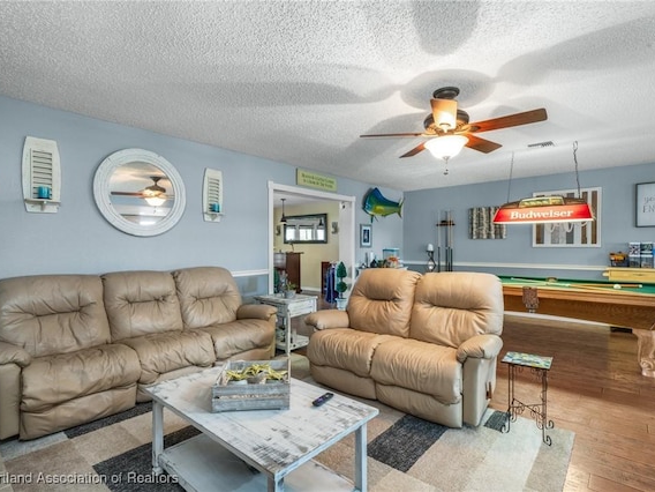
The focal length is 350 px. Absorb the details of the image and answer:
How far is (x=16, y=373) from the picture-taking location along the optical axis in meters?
2.24

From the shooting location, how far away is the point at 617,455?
6.59 ft

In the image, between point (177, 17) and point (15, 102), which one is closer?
point (177, 17)

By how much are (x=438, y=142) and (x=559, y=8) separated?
101cm

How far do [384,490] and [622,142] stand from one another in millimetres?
4459

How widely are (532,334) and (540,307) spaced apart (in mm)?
1604

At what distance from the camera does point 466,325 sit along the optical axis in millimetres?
2702

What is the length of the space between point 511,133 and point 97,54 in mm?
3672

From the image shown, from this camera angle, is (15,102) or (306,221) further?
(306,221)

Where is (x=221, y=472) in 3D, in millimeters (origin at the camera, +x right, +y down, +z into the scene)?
(-538, 1160, 1791)

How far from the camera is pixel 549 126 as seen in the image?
11.2 feet

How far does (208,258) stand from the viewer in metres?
4.17

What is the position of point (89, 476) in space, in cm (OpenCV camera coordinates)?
(-131, 127, 195)

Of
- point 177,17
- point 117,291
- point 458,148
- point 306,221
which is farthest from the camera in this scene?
point 306,221

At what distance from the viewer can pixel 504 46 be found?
6.62 ft

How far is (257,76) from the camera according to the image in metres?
2.46

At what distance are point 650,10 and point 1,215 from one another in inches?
176

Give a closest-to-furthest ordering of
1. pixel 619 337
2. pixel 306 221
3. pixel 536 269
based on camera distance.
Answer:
pixel 619 337
pixel 536 269
pixel 306 221

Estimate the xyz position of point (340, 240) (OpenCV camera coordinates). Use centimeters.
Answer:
(25, -10, 626)

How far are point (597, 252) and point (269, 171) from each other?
5.16 m

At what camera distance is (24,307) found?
2.66m

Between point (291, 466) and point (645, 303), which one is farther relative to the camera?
point (645, 303)

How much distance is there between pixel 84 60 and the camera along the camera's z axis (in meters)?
2.28
